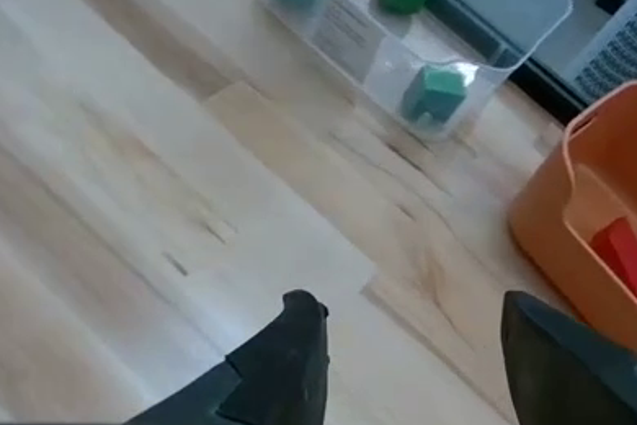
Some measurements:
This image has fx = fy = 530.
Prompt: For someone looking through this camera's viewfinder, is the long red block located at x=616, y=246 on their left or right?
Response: Right

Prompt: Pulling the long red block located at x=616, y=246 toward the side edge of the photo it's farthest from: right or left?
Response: Left

